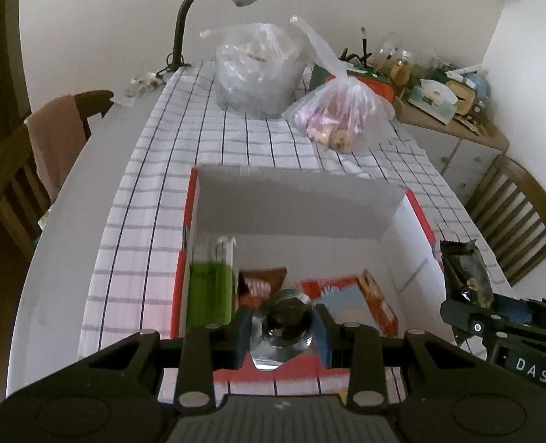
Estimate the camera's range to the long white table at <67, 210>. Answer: It's roughly 38 centimeters from the lens.
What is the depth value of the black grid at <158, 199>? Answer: About 43 centimeters.
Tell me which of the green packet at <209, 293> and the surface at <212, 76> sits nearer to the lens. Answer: Looks like the green packet at <209, 293>.
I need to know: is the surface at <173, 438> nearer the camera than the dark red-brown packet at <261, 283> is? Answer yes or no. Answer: yes
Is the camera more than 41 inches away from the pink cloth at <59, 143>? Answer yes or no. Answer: no
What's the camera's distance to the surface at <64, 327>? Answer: Around 27 centimeters.
